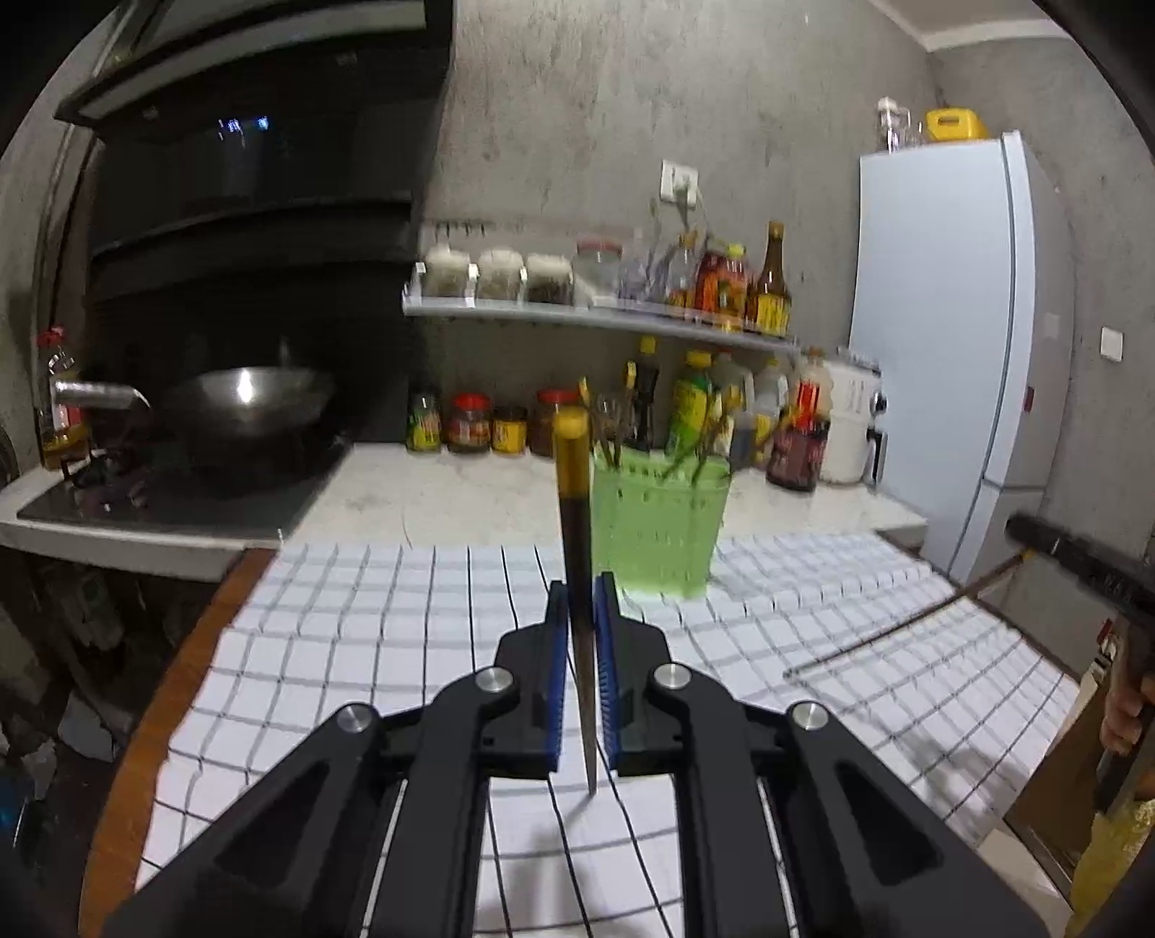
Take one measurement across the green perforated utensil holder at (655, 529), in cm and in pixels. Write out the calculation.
Real size ≈ 15.1 cm
Opposite edges: (649, 591), (663, 455)
Apparent size = √((663 - 649)² + (591 - 455)²) = 137 px
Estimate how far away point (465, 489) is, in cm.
68.1
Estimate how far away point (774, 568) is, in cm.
52.8
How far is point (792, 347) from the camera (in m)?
0.827
